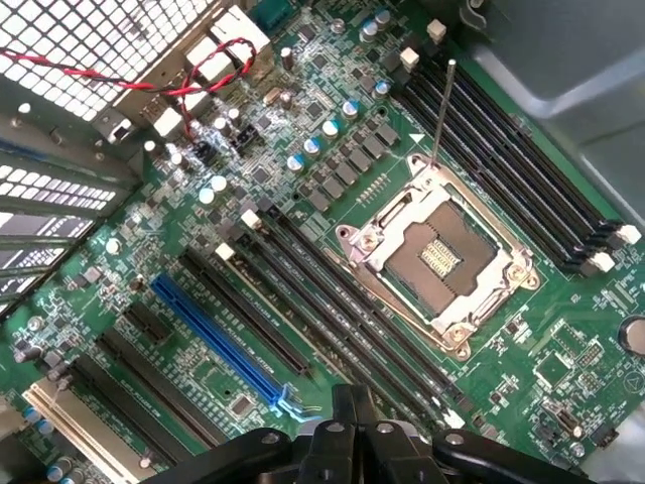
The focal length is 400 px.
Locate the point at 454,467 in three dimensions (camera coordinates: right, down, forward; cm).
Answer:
(3.2, 5.4, 9.5)

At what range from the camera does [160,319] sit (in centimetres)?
21.5

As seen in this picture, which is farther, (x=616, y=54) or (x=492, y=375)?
(x=492, y=375)

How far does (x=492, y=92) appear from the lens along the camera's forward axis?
0.22m

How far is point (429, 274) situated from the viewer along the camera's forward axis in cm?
21.8

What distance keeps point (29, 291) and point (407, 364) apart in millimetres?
207

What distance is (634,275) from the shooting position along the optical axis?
22.5 cm

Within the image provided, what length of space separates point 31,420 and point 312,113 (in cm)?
22.0

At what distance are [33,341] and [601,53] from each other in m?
0.31

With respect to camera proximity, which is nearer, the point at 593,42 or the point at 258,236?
the point at 593,42

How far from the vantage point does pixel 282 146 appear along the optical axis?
0.22m

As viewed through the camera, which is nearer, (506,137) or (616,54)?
(616,54)

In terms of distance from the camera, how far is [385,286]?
0.22m

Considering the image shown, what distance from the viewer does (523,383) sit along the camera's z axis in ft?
0.73

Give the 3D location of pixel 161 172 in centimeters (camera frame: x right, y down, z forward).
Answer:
(-8.7, -4.0, 21.4)

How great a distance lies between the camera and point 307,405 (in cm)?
21.9

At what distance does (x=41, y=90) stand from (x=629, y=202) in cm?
28.0

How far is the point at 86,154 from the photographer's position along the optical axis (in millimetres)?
174

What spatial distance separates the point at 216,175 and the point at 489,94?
6.22 inches

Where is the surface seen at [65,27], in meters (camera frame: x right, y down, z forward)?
(-0.083, -0.071, 0.128)

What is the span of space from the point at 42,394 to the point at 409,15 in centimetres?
27.8
